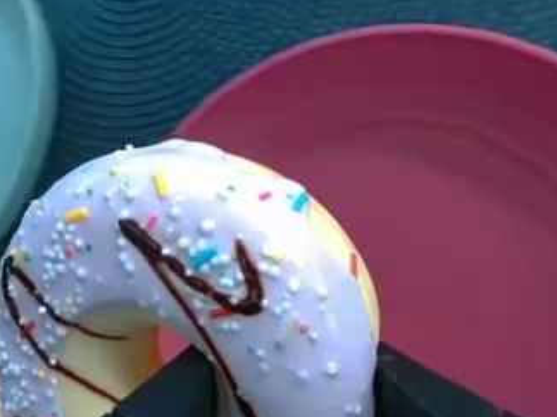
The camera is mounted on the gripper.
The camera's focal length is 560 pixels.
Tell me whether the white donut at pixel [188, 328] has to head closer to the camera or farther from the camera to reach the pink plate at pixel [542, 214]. farther
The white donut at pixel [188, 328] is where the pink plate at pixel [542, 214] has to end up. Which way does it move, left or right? left
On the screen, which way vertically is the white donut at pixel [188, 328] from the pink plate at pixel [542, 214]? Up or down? down
